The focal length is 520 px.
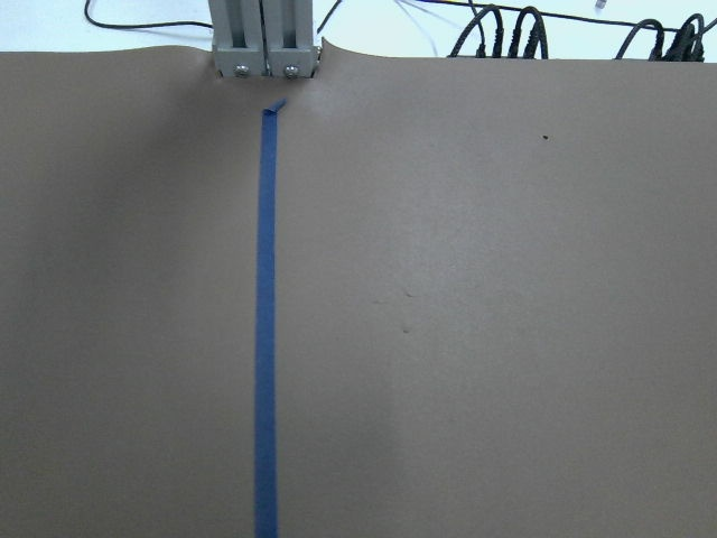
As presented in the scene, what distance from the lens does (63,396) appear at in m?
0.248

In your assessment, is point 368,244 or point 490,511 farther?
point 368,244

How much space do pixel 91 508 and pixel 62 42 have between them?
47.7 cm

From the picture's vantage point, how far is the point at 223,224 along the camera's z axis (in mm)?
302

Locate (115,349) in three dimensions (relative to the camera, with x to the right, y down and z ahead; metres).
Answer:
(-0.123, 0.041, 0.261)

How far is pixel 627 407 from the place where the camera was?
0.265 m

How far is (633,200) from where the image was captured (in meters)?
0.333

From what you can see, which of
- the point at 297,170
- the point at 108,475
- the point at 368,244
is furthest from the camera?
the point at 297,170

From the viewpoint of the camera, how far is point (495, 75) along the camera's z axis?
381 millimetres

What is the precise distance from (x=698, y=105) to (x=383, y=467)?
0.349m

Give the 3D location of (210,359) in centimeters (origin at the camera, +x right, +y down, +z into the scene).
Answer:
(-7.6, 4.6, 26.2)

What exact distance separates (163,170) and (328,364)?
6.29 inches

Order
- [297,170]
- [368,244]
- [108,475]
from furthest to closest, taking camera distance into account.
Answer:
[297,170] > [368,244] > [108,475]

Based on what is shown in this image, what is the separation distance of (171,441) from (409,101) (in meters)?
0.261

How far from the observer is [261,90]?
0.354 metres

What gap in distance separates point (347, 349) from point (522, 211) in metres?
0.142

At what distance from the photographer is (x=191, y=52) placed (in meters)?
0.365

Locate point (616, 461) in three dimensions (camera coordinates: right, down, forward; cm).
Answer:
(12.5, 9.4, 25.1)

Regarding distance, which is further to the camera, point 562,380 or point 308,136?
point 308,136

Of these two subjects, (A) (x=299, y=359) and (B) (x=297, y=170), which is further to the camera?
(B) (x=297, y=170)

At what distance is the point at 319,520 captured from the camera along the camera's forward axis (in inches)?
9.03

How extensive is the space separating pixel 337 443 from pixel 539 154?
0.229 metres

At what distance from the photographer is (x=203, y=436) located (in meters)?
0.243
